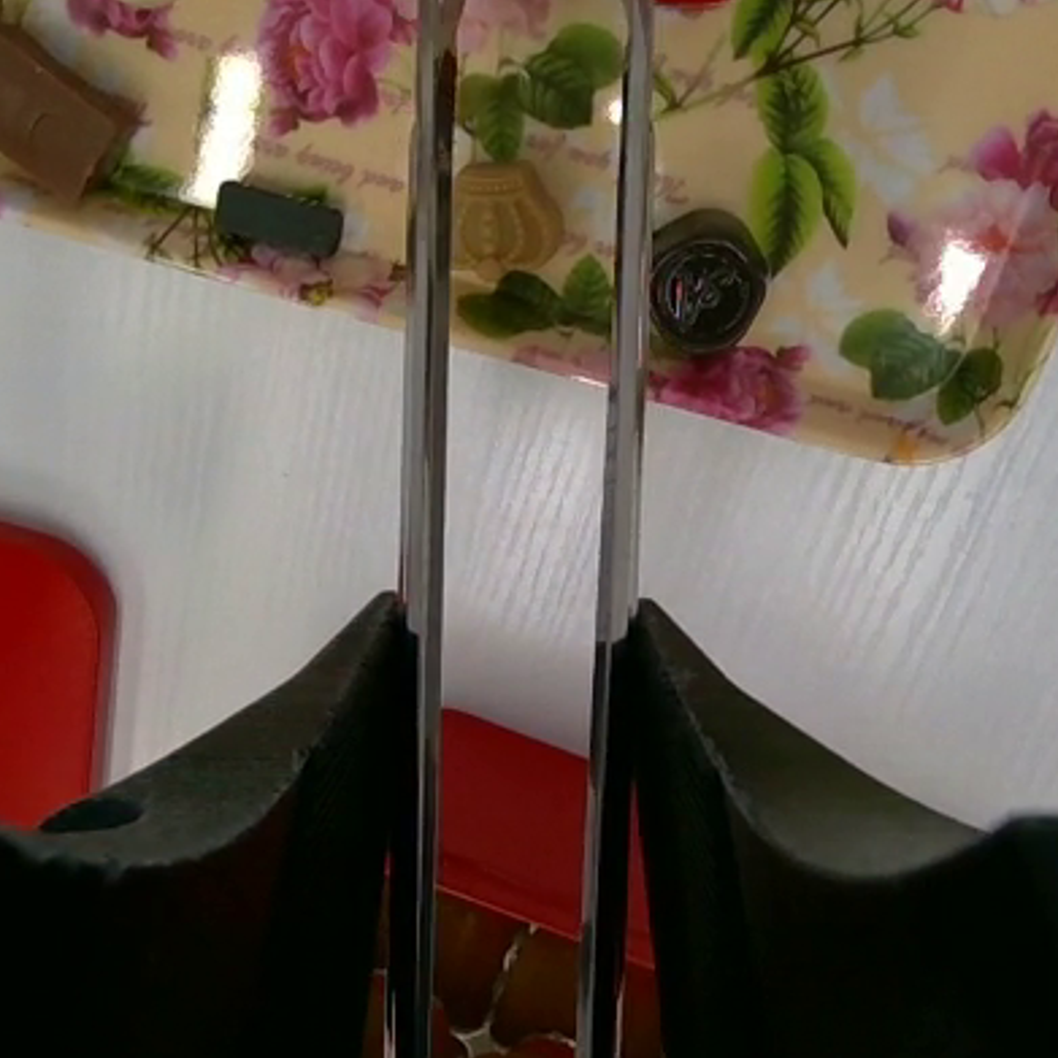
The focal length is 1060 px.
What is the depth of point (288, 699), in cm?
10.1
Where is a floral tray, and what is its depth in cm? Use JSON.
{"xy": [943, 44], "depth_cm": 20.3}
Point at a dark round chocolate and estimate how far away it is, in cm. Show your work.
Location: (707, 266)
Edges: (710, 212), (710, 350)
Size in the image = 350 − 212 = 138 px
Real size ≈ 2.8 cm
Depth = focal length × real size ÷ size in the image = 1060 × 2.8 ÷ 138 = 21.5 cm
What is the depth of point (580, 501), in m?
0.249
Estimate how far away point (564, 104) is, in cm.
21.5
